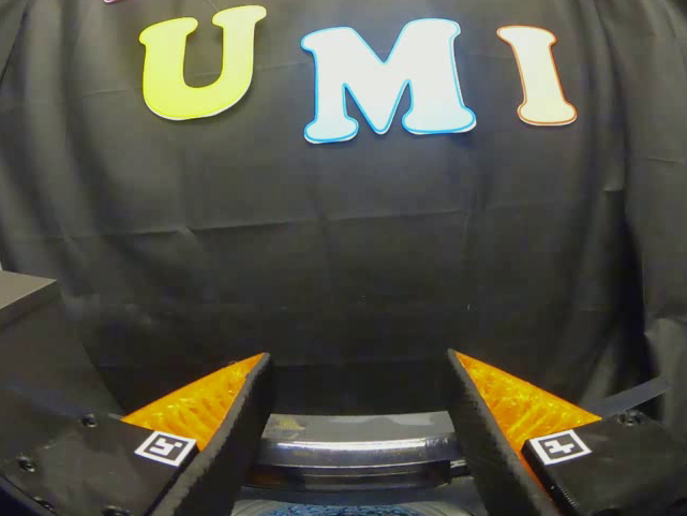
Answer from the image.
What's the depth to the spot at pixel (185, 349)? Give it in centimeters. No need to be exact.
about 66 cm
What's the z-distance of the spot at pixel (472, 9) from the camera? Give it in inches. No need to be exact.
about 19 in
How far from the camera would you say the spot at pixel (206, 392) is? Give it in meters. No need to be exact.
about 0.12 m
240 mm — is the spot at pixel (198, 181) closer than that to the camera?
no
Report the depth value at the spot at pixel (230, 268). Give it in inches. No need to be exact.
about 25 in
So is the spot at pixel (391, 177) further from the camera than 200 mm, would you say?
yes
